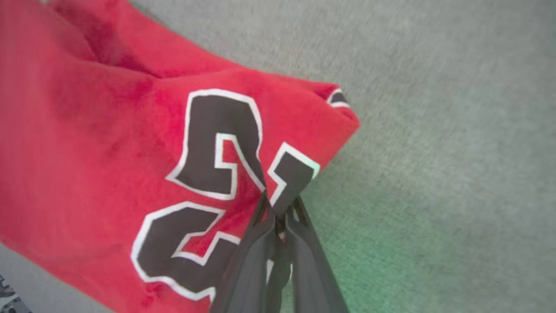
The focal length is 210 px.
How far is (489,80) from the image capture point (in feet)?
0.351

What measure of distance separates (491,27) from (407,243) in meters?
0.127

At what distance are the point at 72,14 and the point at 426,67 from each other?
8.18 inches

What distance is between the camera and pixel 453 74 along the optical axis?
0.358 feet

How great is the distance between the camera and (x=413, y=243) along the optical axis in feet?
0.334

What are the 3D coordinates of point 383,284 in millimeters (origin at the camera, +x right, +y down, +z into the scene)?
(51, 62, 102)

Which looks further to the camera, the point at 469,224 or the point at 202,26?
the point at 202,26

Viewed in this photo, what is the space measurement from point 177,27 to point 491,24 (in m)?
0.183

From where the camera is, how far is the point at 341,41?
0.118 metres

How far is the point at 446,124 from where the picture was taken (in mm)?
106

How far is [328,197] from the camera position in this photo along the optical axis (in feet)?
0.356

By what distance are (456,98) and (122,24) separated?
19.0 cm

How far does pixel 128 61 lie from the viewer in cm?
11.8

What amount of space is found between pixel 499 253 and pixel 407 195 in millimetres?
51

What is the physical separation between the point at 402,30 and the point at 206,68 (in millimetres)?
108

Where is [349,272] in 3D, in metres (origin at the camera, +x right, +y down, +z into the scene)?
(0.035, 0.058, 0.104)

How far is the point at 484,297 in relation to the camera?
3.77 inches

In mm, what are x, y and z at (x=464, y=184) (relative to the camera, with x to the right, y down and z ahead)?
(91, 14, 102)

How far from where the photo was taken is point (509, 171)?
0.329ft
